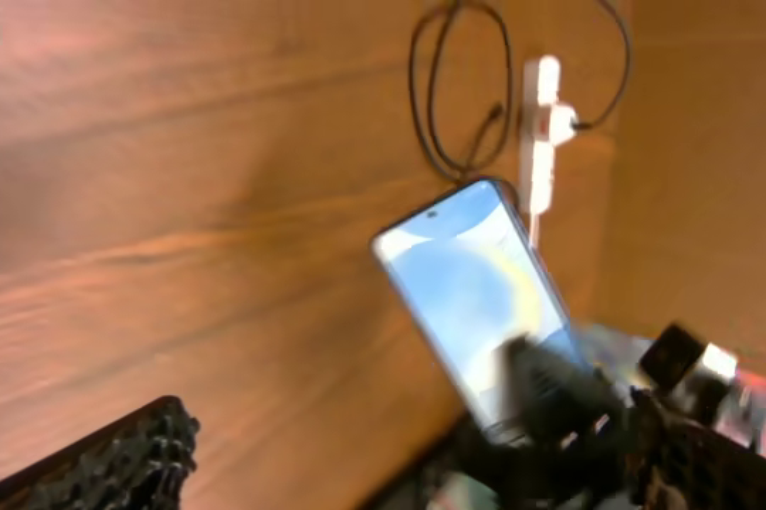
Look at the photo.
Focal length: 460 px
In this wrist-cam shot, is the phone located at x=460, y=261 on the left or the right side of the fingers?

right

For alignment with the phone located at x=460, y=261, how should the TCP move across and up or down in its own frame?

right 1.1 in; down 1.7 in

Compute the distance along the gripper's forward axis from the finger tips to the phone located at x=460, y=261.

about 6.3 in

